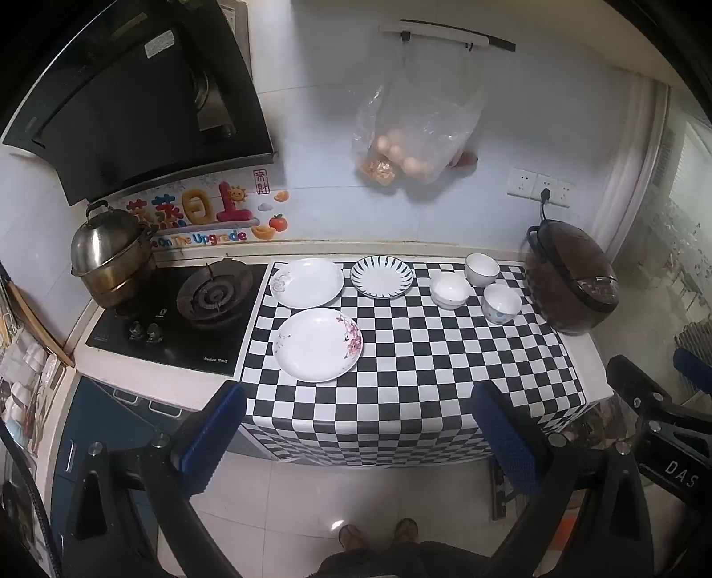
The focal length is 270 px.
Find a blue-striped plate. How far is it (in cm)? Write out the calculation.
Position in the image: (382, 276)
Endpoints: (350, 277), (414, 277)
Size in pixels = 414 - 350 = 64 px
Actual size: about 18.6 cm
Depth = focal length * actual size / size in pixels = 270 * 18.6 / 64 = 78.5 cm
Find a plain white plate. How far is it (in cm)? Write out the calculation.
Position in the image: (308, 282)
Endpoints: (270, 288), (344, 278)
Size in pixels = sqrt((344 - 270)^2 + (288 - 278)^2) = 75 px
Actual size: about 21.4 cm
Depth = focal length * actual size / size in pixels = 270 * 21.4 / 75 = 77.0 cm
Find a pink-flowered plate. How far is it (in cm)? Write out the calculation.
Position in the image: (317, 345)
Endpoints: (272, 350), (363, 339)
Size in pixels = sqrt((363 - 272)^2 + (350 - 339)^2) = 92 px
Actual size: about 20.8 cm
Depth = focal length * actual size / size in pixels = 270 * 20.8 / 92 = 61.0 cm
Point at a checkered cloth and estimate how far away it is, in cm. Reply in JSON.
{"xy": [414, 356], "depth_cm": 60.8}
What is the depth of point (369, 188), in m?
0.717
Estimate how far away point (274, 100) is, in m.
0.522
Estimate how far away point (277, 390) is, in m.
0.547
